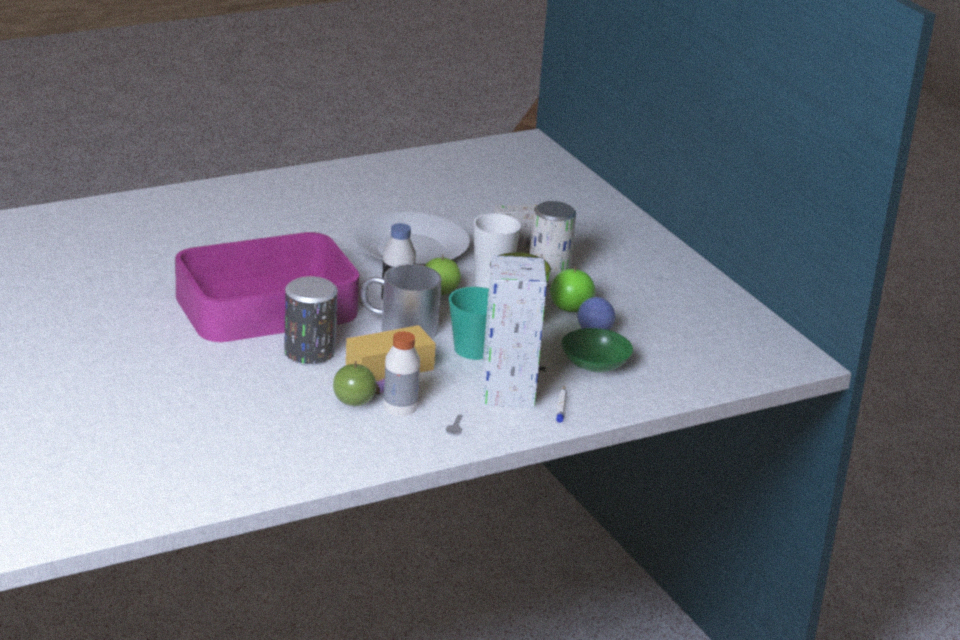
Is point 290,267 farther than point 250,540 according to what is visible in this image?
No

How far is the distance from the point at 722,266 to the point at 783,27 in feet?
1.428

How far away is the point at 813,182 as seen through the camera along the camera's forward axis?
287.9 cm

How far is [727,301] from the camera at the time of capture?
9.996 ft

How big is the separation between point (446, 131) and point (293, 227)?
2.081 m

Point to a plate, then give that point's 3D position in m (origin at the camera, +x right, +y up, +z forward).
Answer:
[425, 235], at (-0.089, 0.138, 3.165)

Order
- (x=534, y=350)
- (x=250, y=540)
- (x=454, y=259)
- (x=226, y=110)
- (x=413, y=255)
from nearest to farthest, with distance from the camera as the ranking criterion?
1. (x=534, y=350)
2. (x=413, y=255)
3. (x=454, y=259)
4. (x=250, y=540)
5. (x=226, y=110)

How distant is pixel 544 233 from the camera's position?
9.849ft

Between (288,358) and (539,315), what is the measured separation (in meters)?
0.387

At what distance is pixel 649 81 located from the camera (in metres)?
3.229

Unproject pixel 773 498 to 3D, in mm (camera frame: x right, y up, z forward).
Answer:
(472, -287, 3121)

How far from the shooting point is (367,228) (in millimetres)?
3143

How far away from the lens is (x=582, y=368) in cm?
281.3

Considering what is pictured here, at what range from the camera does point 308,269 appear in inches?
119.31

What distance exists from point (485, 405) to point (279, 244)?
0.475 meters

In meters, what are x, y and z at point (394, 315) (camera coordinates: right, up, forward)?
(-0.125, 0.007, 2.845)

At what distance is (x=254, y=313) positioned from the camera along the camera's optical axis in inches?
111.23
